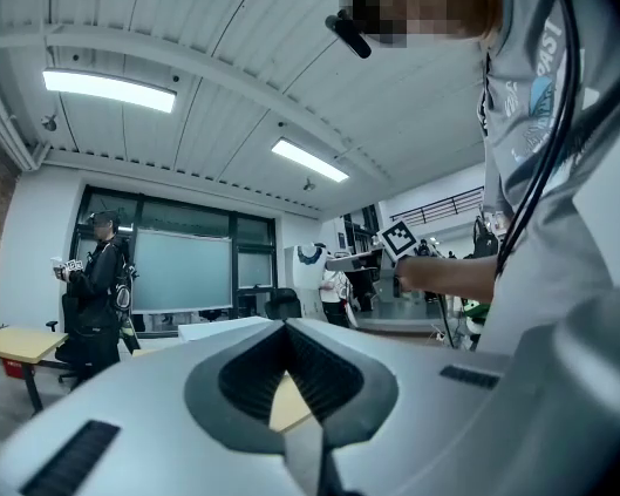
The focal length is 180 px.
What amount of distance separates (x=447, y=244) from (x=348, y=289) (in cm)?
648.1

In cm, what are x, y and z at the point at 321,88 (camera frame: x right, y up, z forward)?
(16.1, 159.6, 139.7)

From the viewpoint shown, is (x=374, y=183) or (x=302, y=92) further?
(x=374, y=183)

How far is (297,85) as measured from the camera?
1.321m

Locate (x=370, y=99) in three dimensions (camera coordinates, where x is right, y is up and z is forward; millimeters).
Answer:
(725, 1632, 1562)

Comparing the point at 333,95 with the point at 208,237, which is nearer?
the point at 333,95

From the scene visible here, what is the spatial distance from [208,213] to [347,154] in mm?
2718

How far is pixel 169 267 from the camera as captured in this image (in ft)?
7.725

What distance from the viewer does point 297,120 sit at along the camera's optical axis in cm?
155.5

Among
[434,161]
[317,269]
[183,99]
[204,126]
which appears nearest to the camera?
[317,269]

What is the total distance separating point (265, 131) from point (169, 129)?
1.193 meters

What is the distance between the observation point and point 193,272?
2.647 metres

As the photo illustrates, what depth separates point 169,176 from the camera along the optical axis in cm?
214.0

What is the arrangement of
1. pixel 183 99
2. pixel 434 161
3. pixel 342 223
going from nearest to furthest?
pixel 183 99 → pixel 434 161 → pixel 342 223

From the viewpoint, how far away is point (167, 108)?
904mm

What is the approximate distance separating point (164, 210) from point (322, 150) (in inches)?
112.70

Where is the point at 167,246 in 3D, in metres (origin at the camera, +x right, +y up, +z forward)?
(-2.339, -0.014, 2.369)

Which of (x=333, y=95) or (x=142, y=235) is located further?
(x=142, y=235)

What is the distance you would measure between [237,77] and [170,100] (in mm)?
575

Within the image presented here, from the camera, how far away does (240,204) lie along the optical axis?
3145 mm

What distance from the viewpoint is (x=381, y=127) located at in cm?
201.3

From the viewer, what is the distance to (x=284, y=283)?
3616 millimetres

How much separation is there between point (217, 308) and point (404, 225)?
331.1 cm
